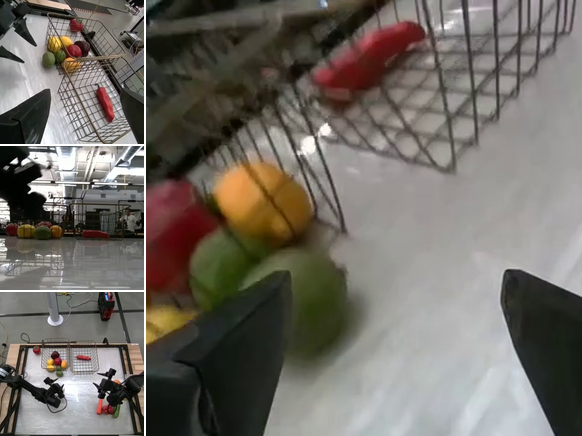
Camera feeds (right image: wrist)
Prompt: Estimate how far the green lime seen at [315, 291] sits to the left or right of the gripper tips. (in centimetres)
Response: left 3.1 cm

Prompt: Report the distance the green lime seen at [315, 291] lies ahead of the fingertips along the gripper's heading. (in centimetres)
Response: roughly 6.1 cm

